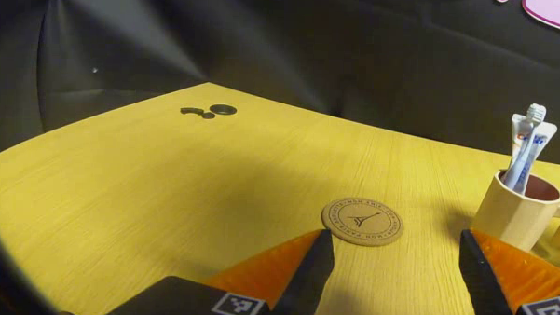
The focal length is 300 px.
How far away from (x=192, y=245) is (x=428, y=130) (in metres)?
0.528

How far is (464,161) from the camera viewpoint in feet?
1.625

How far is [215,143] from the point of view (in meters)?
0.466

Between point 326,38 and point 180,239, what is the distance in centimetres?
47.4

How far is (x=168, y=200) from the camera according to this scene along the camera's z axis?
32.4 cm

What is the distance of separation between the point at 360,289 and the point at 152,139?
0.366 meters

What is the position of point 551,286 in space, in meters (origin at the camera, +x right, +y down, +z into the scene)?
(0.087, 0.063, 0.067)

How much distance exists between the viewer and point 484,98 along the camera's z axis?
473 mm

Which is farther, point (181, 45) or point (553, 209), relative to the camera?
point (181, 45)

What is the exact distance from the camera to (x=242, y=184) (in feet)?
1.244

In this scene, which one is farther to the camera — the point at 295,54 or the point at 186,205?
the point at 295,54

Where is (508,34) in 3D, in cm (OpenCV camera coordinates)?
(39.8, -24.8, 37.5)

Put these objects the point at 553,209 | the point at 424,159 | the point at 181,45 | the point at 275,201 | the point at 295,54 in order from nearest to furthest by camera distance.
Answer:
the point at 553,209, the point at 275,201, the point at 424,159, the point at 295,54, the point at 181,45

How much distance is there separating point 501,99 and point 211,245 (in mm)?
579

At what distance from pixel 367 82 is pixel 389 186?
272 millimetres

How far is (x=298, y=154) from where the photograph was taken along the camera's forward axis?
0.474m

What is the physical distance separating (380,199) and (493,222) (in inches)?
6.06

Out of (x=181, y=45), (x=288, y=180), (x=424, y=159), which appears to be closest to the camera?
(x=288, y=180)

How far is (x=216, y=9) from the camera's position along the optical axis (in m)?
0.584

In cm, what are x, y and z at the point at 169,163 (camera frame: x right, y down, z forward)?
(-15.5, 1.5, 39.3)

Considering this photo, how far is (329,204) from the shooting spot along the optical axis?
35.4 cm

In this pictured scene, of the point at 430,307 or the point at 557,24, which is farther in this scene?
the point at 557,24

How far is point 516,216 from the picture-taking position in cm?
21.8
